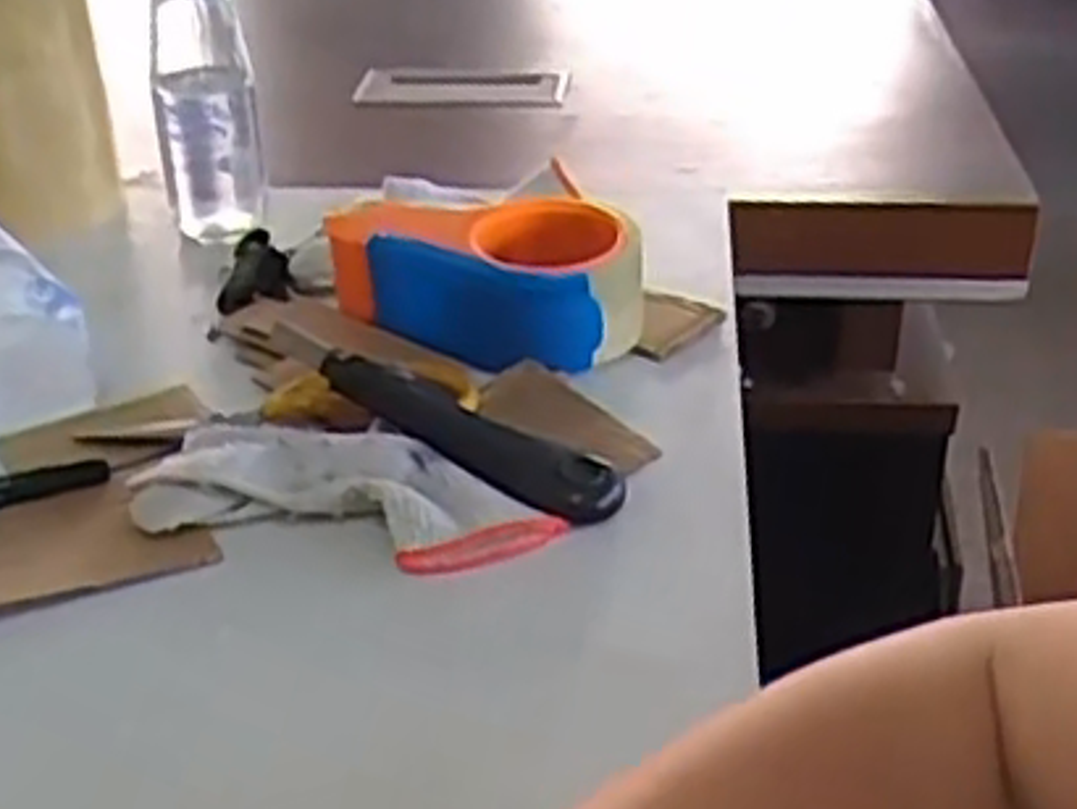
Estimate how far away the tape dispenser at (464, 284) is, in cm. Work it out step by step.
Endpoints: (335, 290), (643, 282)
Actual size ~ 15.5 cm
Size in pixels = sqrt((643 - 335)**2 + (290 - 282)**2) = 308 px
Focal length ~ 1510 px
Distance = focal length * actual size / size in pixels = 1510 * 15.5 / 308 = 76.0 cm
